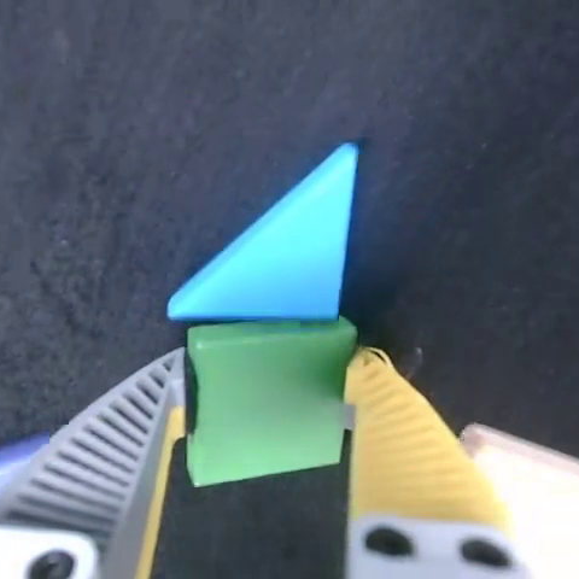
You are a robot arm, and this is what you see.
Input: in the photo, does the blue triangle near (281, 272) have to go down or up to get to the green square near (270, 376)?
(a) up
(b) down
Output: b
Input: Estimate the width of the green square near (270, 376): is it above 2 in?
(a) Yes
(b) No
Output: b
